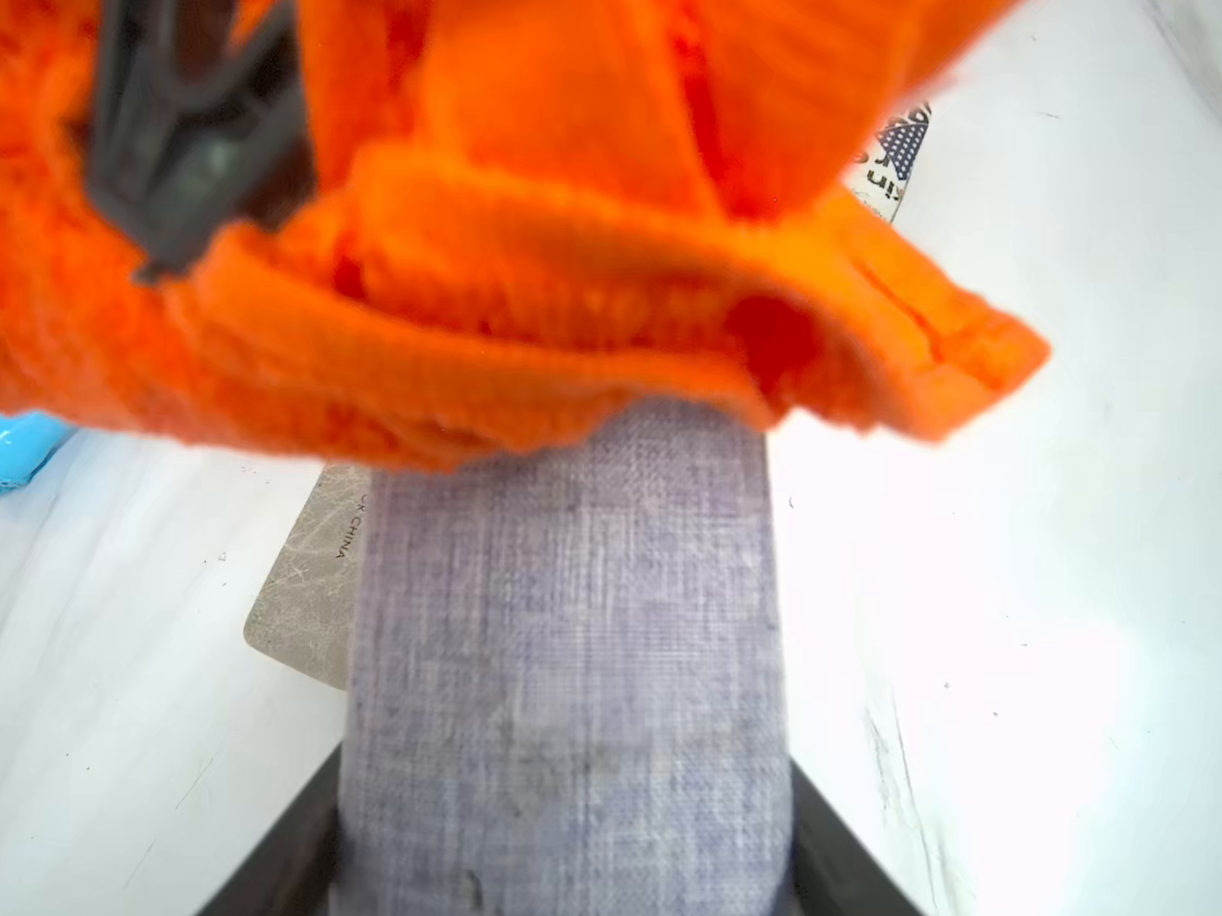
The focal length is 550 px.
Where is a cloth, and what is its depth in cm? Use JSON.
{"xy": [563, 786], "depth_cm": 6.3}
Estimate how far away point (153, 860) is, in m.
0.24
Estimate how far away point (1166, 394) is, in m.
0.23
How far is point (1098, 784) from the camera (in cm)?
18.1
